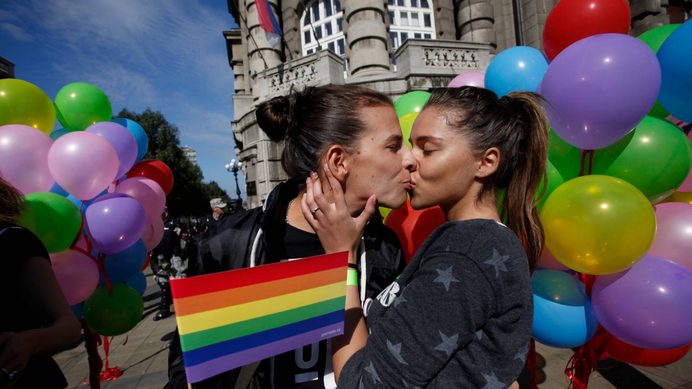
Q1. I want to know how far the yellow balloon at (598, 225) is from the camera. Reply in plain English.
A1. Depth: 881mm.

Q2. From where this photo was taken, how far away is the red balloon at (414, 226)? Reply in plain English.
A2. About 1161mm from the camera.

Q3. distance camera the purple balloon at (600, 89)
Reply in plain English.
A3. The depth is 919mm.

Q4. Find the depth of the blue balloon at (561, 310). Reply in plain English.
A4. Close to 1039mm.

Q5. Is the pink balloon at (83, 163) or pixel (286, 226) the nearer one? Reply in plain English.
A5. Pixel (286, 226).

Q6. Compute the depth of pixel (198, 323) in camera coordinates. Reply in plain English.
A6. Close to 602mm.

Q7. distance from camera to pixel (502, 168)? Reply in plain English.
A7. Roughly 810mm from the viewpoint.

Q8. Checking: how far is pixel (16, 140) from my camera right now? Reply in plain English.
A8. About 1340mm.

